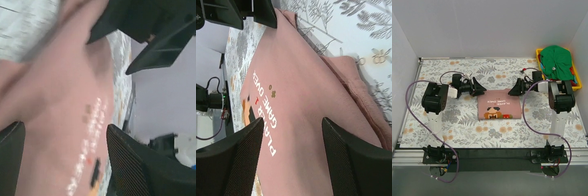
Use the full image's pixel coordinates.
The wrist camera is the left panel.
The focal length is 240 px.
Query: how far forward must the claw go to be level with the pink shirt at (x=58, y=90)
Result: approx. 4 centimeters
